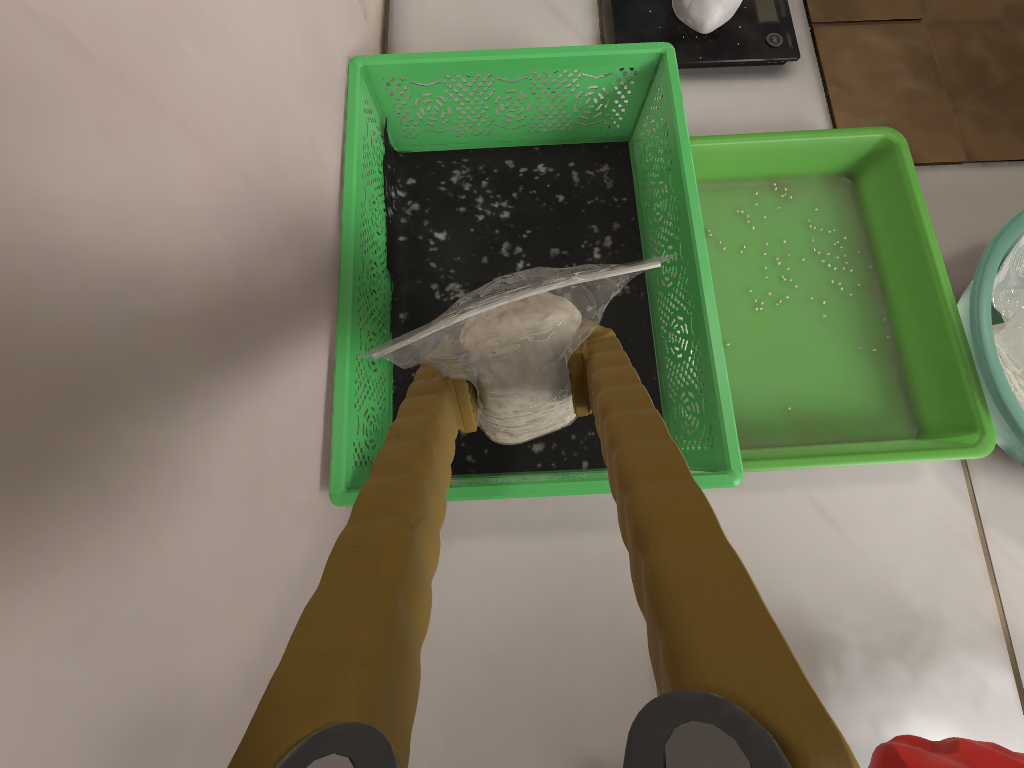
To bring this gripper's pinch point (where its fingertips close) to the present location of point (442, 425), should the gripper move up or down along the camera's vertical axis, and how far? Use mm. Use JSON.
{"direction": "down", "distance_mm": 24}

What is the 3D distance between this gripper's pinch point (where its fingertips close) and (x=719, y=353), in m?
0.174

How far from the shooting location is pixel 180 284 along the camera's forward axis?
0.604 feet

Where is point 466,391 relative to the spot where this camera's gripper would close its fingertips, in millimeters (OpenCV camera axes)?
(-26, 12, -33)

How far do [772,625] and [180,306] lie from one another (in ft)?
0.745

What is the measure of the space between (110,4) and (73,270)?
0.100m

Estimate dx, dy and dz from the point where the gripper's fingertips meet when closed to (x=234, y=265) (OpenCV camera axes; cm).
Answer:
(-14.6, -5.2, -1.3)

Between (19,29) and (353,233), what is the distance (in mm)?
222

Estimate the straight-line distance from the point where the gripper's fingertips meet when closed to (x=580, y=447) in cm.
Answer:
18.9

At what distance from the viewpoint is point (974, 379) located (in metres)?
0.366

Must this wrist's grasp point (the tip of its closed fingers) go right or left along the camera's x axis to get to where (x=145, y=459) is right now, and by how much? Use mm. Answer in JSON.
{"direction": "left", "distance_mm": 144}

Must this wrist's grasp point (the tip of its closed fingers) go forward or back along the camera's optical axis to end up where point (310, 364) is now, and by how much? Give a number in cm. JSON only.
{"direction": "forward", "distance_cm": 6.8}

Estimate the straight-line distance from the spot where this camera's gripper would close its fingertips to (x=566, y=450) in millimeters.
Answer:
186

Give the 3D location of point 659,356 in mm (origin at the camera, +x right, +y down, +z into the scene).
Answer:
(142, -26, 416)

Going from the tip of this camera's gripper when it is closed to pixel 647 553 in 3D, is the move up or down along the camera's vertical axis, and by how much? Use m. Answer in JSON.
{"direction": "down", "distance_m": 0.042}

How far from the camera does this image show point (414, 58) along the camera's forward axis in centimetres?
38.2

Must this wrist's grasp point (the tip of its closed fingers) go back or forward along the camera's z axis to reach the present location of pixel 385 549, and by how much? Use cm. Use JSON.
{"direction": "back", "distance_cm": 13.8}

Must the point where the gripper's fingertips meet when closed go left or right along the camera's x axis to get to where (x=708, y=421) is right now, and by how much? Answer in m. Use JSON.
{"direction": "right", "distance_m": 0.145}

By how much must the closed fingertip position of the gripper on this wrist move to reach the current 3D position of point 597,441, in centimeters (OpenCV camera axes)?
(7.5, 6.2, 16.8)

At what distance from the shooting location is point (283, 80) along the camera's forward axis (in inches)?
10.78
